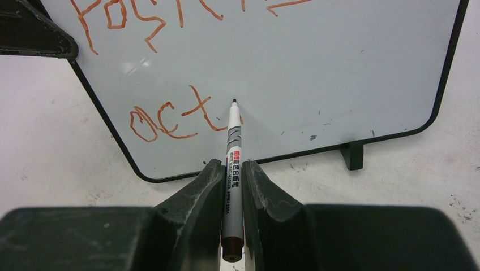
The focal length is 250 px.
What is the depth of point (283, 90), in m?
0.206
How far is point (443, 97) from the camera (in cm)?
27.4
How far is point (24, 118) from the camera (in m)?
0.370
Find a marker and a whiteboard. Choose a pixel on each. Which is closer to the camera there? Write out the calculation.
Marker: at (232, 222), depth ≈ 10.4 cm
Whiteboard: at (327, 66), depth ≈ 19.5 cm
Depths: 10.4 < 19.5
Answer: marker
